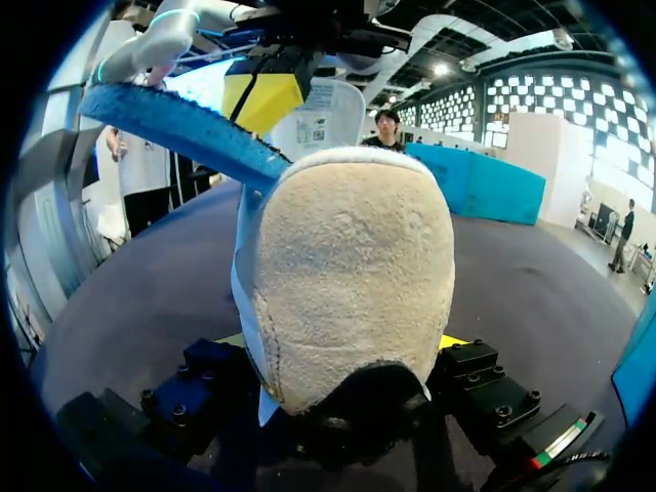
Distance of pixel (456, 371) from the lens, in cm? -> From the lens, pixel (456, 371) is about 6.1 centimeters away.
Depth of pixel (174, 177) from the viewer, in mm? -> Measured from the camera, pixel (174, 177) is 1875 millimeters away.
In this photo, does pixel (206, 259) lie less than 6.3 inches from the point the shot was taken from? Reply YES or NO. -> NO
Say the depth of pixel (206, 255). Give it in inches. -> Looking through the camera, pixel (206, 255) is about 8.9 inches away.
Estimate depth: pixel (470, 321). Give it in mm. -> Pixel (470, 321) is at a depth of 153 millimeters.
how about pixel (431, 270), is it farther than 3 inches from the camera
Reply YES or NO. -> NO
